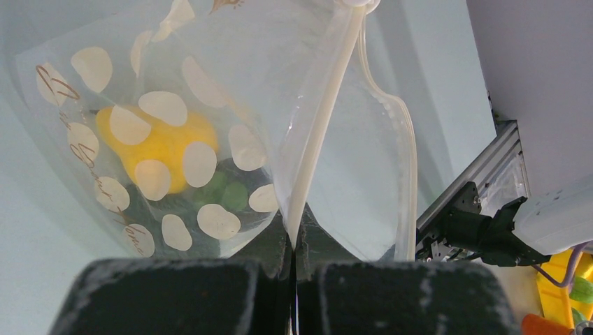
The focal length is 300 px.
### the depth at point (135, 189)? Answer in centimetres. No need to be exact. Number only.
26

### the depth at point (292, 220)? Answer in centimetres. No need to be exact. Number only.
11

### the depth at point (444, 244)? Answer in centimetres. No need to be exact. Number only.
51

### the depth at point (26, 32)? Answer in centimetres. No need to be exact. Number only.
22

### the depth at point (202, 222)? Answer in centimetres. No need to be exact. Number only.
28

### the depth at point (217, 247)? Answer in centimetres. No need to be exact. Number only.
29

